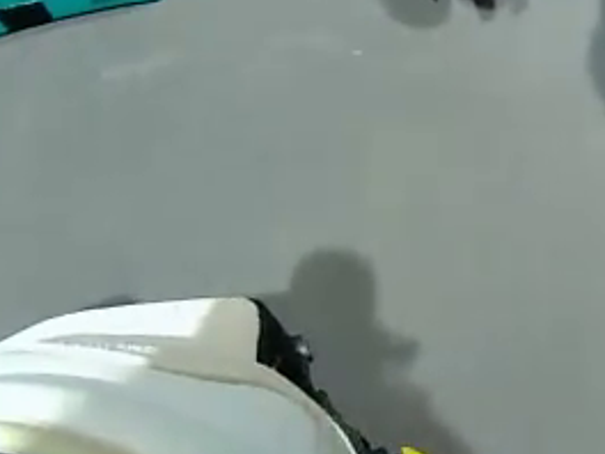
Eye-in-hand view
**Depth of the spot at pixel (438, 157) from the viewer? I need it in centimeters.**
Maybe 43.5 cm.

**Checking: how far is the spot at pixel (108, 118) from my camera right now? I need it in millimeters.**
Approximately 432 mm.

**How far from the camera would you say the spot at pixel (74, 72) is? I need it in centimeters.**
Maybe 43.9 cm.

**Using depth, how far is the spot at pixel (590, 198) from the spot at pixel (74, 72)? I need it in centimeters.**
The distance is about 54.1 cm.

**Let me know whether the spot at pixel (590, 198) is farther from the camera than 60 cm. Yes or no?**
No

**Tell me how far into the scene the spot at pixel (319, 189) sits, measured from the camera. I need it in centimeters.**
The depth is 42.7 cm.

